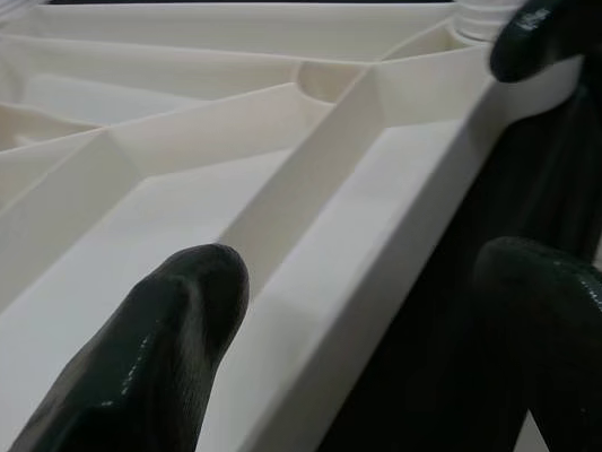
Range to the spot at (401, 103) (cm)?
19 cm
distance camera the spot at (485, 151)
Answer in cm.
18 cm
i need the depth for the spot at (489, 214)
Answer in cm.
17 cm
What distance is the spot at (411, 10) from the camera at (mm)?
218 mm
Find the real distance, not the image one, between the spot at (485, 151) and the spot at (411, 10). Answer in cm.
8 cm
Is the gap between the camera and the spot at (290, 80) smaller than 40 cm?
yes
